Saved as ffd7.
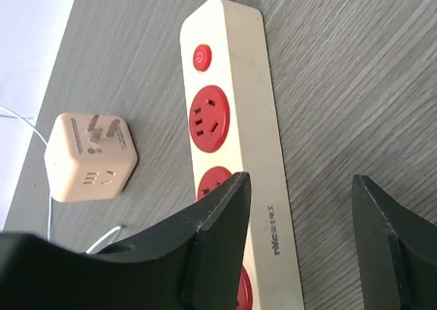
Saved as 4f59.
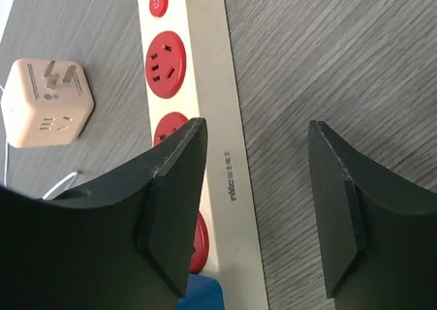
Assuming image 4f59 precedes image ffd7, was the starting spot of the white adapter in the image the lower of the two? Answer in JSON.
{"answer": "no"}
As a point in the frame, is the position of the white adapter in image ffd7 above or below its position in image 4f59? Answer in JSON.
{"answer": "below"}
